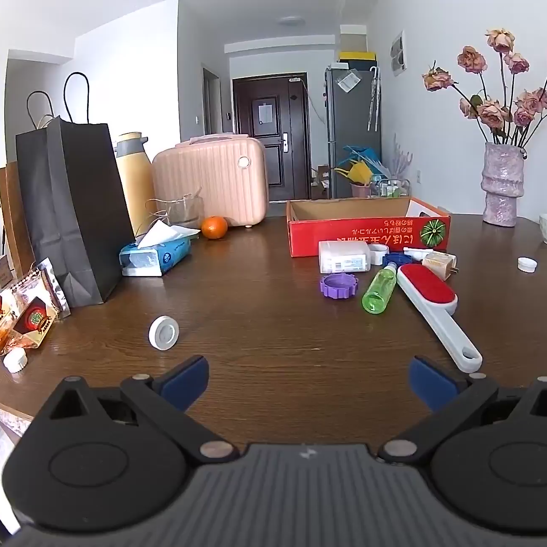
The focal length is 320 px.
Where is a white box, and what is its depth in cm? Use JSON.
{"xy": [344, 256], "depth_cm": 50.6}
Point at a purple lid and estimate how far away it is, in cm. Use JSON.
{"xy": [339, 285], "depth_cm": 46.2}
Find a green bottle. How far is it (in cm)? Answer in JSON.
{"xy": [380, 288], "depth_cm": 41.0}
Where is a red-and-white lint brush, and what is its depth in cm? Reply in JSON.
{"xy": [436, 307], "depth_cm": 36.5}
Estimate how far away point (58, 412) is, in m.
0.062
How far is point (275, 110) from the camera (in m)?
4.429
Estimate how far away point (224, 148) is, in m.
0.714
